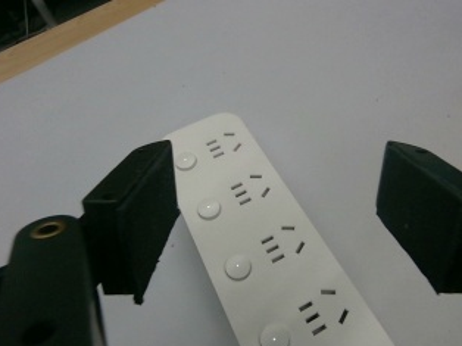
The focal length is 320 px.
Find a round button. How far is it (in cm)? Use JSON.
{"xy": [274, 334], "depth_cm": 16.0}
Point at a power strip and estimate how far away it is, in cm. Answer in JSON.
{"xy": [296, 306], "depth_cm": 16.7}
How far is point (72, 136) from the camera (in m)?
0.288
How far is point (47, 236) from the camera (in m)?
0.070
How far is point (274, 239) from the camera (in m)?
0.188
